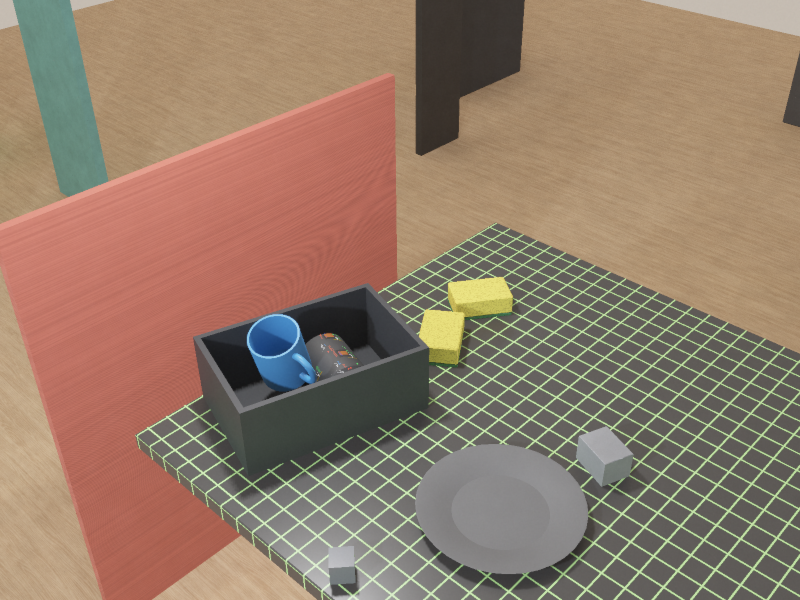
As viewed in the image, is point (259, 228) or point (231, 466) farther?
point (259, 228)

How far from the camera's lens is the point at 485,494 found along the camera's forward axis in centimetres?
127.6

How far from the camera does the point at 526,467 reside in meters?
1.308

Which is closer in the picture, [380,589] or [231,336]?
[380,589]

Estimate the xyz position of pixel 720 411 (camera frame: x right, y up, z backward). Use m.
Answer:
(0.498, -0.173, -1.419)

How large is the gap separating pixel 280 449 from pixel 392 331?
0.265 metres

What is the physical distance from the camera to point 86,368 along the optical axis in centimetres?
164.9

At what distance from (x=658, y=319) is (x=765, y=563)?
0.536 meters

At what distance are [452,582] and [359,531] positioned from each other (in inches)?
5.80

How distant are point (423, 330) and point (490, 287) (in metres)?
0.175

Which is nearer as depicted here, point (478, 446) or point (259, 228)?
point (478, 446)

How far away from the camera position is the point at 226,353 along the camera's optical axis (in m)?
1.426

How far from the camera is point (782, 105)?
4.276 m

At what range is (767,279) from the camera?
3.071 metres

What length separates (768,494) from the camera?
1.276 metres

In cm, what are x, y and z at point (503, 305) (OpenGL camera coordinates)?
(18.3, -1.0, -161.8)

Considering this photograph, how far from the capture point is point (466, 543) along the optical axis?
3.938 ft
